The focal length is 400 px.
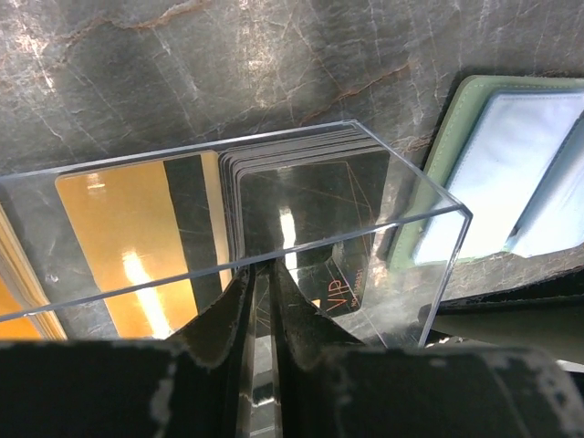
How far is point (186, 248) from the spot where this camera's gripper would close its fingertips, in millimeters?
31

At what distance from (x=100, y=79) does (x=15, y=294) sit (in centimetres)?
7.8

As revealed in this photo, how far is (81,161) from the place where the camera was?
127mm

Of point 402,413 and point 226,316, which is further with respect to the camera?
point 226,316

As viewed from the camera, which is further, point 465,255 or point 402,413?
point 465,255

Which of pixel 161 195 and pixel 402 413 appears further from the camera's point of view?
pixel 161 195

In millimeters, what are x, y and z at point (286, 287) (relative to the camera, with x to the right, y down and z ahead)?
(-2, 19, 111)

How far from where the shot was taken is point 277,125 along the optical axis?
0.476 ft

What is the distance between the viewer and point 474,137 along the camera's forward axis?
0.557ft

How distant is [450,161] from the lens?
0.179m

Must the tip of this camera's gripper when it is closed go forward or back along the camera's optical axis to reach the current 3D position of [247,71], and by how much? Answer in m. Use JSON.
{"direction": "back", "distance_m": 0.019}

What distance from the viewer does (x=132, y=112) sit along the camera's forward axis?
0.406ft

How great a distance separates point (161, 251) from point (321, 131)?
0.249ft

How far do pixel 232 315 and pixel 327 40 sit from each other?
0.313ft

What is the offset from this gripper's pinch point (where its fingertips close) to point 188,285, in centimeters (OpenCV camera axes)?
(-3.4, 1.0, 1.9)

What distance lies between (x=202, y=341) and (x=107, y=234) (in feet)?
0.273

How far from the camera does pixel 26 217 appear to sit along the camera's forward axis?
123mm

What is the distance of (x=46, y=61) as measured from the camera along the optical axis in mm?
107

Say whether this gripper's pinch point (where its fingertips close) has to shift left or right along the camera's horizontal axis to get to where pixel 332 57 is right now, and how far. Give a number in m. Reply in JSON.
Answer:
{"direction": "right", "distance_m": 0.025}

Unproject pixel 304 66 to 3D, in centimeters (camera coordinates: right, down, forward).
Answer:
(0.4, -5.2, 13.5)

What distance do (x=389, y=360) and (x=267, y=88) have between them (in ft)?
0.386

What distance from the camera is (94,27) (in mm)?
107

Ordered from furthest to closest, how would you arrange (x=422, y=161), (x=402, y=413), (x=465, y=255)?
(x=465, y=255)
(x=422, y=161)
(x=402, y=413)

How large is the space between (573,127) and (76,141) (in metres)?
0.214

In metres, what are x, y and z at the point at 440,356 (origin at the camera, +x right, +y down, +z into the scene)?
(0.012, 0.012, 0.034)

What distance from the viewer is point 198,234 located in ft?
0.487

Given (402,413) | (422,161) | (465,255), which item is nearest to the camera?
(402,413)
